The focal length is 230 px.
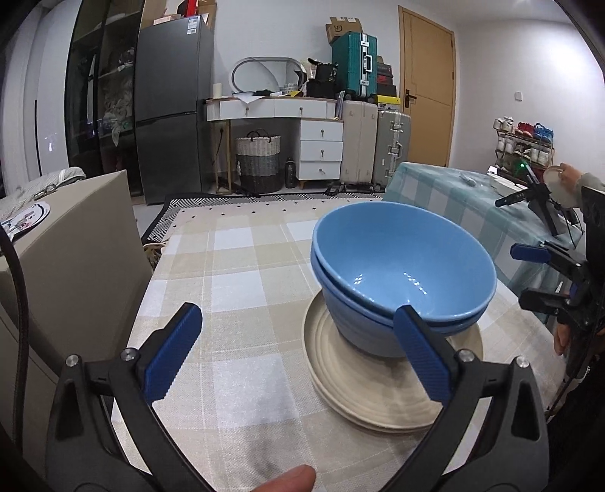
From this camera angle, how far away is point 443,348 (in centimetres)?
6.4

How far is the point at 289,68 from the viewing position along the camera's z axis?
1.815 meters

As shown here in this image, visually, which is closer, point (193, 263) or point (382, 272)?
point (382, 272)

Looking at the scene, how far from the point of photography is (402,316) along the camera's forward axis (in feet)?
0.308

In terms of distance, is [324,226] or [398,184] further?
[398,184]

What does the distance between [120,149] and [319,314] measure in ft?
7.980

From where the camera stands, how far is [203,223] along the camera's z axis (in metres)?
0.535

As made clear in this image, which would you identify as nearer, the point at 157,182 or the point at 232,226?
the point at 232,226

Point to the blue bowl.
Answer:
[407,273]

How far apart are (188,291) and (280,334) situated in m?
0.160

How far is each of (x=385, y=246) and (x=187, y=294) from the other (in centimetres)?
29.3

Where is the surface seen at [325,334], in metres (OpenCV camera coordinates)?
(0.034, 0.113, 0.257)

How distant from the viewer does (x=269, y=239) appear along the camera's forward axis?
0.480 meters

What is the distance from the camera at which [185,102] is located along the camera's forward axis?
1437mm

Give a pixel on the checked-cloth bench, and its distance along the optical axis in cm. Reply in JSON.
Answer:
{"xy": [235, 288], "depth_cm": 33.7}

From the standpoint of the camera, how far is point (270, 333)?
0.262 meters

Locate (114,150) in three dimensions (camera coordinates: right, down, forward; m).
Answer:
(-1.817, -0.884, 1.613)

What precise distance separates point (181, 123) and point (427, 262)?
193.0cm

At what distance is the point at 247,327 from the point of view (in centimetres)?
26.9
